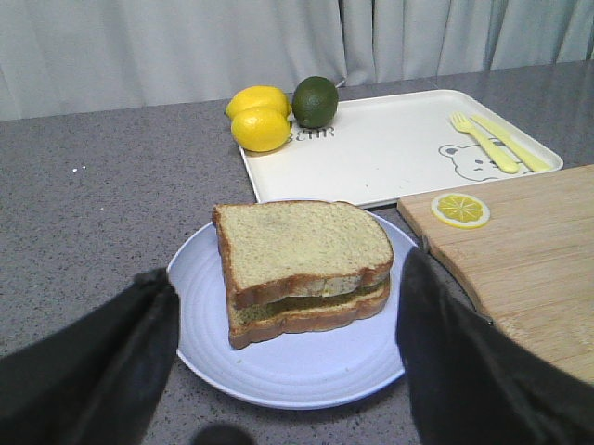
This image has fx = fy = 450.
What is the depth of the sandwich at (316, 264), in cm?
36.0
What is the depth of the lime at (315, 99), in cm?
63.5
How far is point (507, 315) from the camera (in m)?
0.36
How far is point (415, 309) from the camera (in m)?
0.10
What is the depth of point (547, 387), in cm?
6.9
